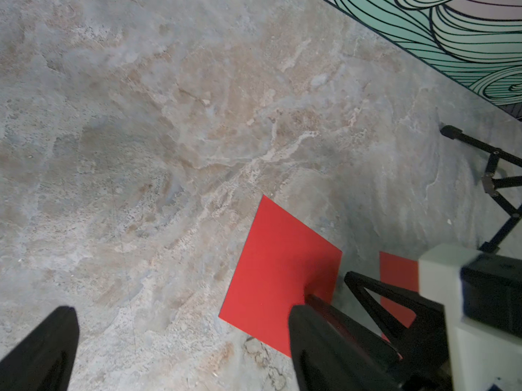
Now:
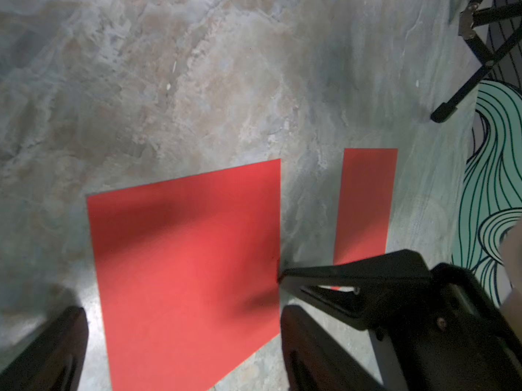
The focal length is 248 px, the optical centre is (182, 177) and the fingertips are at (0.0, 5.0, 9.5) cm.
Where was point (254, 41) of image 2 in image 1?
[311, 181]
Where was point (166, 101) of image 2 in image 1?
[270, 200]
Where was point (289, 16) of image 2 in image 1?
[331, 171]
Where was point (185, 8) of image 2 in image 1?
[280, 166]
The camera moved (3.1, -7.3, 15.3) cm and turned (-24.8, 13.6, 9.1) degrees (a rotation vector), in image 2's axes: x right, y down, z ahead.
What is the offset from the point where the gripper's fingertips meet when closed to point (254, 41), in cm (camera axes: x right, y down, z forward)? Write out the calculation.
Same point in image 1: (311, 181)
Lens distortion: small, but non-square pixels can throw off triangulation
Depth ≈ 13.8 cm
Right of the camera ≈ 4.0 cm
Down from the camera ≈ -7.1 cm
Offset = (right, down, depth) - fingertips = (4.0, -7.1, 13.8) - (0.0, 5.0, 9.5) = (4.0, -12.1, 4.3) cm
Between the fingers? no
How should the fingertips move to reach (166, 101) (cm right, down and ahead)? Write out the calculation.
Same point in image 1: (270, 200)
Lens distortion: small
Without the rotation = (270, 200) rotated by (24.8, -13.6, -9.1) degrees = (204, 81)
Disparity in x = 204 - 166 = 38 px
Pixels from centre = 204 - 182 = 22 px
Depth = (focal length × move right - pixels from centre × move ahead) / disparity = (248 × 3.1 - 22 × 15.3) / 38 = (768.8 - 336.6) / 38 = 432.2 / 38 = 11.4 cm
Right of the camera ≈ -0.7 cm
Down from the camera ≈ -3.3 cm
Offset = (right, down, depth) - fingertips = (-0.7, -3.3, 11.4) - (0.0, 5.0, 9.5) = (-0.7, -8.3, 1.9) cm
Between the fingers? no
